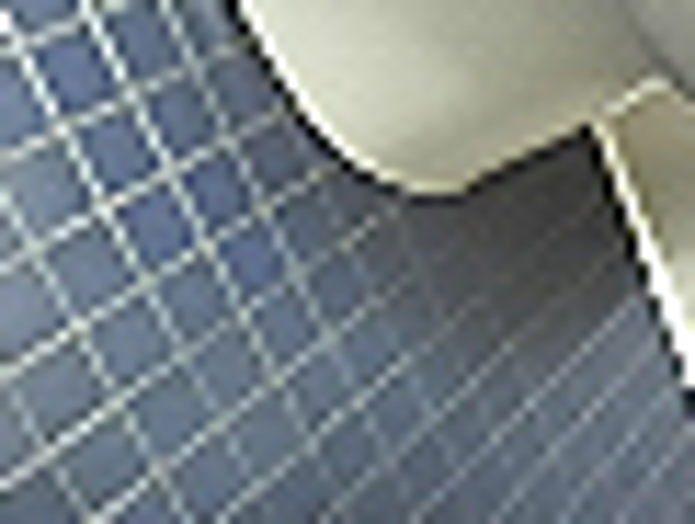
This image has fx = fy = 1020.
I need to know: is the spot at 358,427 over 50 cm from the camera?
Yes
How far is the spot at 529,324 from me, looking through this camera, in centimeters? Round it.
Around 79 cm.
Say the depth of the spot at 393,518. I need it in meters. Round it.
Roughly 0.69 m.
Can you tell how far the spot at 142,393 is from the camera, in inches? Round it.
Close to 23 in.
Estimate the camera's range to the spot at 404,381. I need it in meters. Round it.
The spot at 404,381 sits about 0.71 m away.
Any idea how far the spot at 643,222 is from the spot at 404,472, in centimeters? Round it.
I'd say 35 cm.
